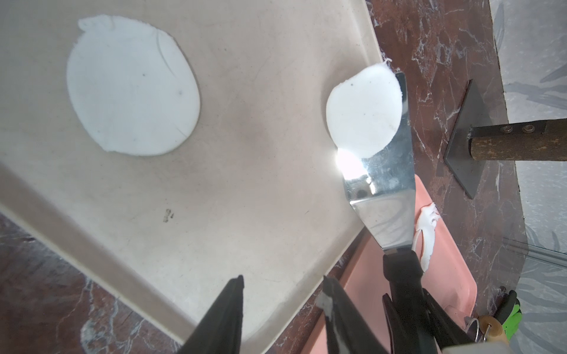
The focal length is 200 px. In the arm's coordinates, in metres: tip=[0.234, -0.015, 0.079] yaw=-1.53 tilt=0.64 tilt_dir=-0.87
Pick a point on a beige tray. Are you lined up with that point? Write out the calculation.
Beige tray: at (262, 220)
Spot straight below the gripper: (238, 240)
Error right in the picture: about 0.019 m
Error up in the picture: about 0.011 m
Picture right, in the arm's axes = (cos(yaw), sin(yaw)) = (cos(-1.53), sin(-1.53)) = (0.041, -0.999)
Picture up, in the arm's axes = (-sin(yaw), cos(yaw)) = (0.999, 0.041)
Move = error right * picture right + error up * picture up = 0.019 * (0.041, -0.999) + 0.011 * (0.999, 0.041) = (0.012, -0.019) m
Target = tip + move = (0.234, -0.015) + (0.012, -0.019) = (0.246, -0.034) m
Length of the move = sqrt(0.012^2 + (-0.019)^2) = 0.022 m
Lined up (within 0.02 m)? 0.022 >= 0.02, so no
